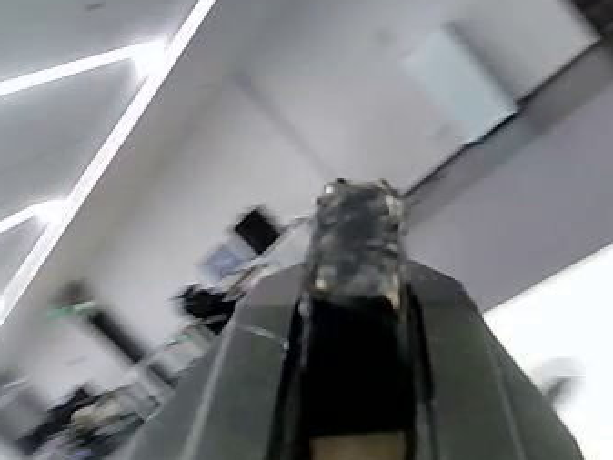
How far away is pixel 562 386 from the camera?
31.5 cm

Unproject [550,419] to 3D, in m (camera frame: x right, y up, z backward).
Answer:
(0.029, -0.023, -0.063)

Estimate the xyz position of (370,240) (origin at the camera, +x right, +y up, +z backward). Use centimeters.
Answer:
(0.9, -0.2, -7.6)

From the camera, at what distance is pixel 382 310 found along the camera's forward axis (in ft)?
0.223

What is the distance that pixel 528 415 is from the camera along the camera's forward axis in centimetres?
6.3

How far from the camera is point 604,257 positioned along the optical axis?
395 mm

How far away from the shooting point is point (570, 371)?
0.319 metres

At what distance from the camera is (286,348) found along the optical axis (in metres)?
0.072

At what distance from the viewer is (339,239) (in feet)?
0.250

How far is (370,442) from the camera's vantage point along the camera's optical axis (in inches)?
2.86

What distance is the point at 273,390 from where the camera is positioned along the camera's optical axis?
6.6cm
